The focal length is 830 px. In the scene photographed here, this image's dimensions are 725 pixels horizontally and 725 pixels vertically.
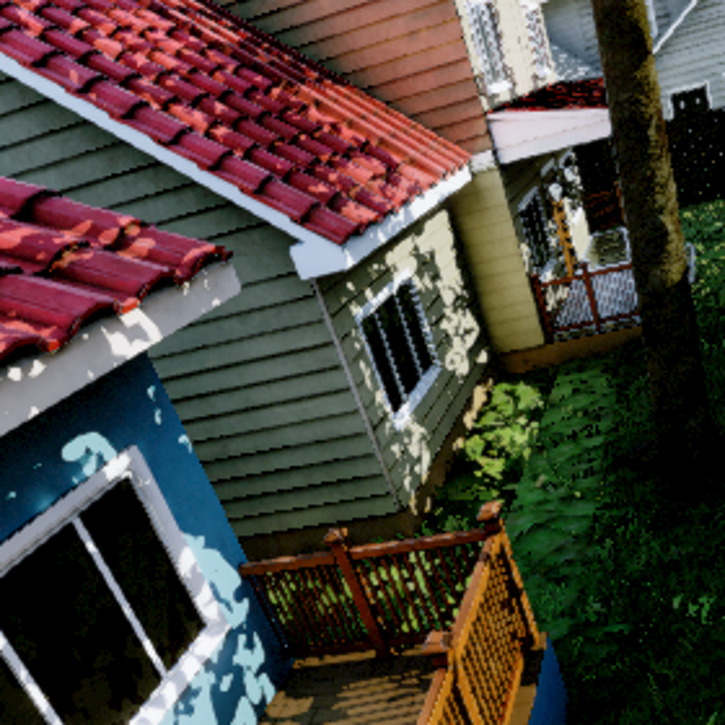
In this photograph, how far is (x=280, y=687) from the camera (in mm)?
6057

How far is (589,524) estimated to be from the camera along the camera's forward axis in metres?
8.11

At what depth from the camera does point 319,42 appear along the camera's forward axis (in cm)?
1276

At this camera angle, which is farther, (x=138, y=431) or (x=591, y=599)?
(x=591, y=599)

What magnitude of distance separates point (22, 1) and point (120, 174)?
6.95 feet

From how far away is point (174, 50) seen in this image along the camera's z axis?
33.9 feet

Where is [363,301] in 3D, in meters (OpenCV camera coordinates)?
(0.08, -0.62, 9.35)

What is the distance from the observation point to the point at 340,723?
5.40m

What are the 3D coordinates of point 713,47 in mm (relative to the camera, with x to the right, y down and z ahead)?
(11000, -9789, 25599)

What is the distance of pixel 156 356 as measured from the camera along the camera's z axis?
9.39 metres

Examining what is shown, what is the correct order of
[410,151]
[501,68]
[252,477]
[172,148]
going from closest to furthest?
[172,148] → [252,477] → [410,151] → [501,68]

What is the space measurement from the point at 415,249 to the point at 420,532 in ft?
12.5

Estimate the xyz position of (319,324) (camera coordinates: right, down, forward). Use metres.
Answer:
(-0.36, -0.33, 8.63)

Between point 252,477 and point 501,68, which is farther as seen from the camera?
point 501,68

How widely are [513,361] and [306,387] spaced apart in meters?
5.40

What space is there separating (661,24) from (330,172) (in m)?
24.1

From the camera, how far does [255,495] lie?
9684 mm

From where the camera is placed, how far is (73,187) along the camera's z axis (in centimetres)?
903

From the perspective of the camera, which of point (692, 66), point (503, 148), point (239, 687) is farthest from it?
point (692, 66)

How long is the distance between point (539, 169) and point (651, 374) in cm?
820

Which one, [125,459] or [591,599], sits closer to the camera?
[125,459]

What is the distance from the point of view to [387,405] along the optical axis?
9289mm

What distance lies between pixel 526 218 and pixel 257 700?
9759 mm
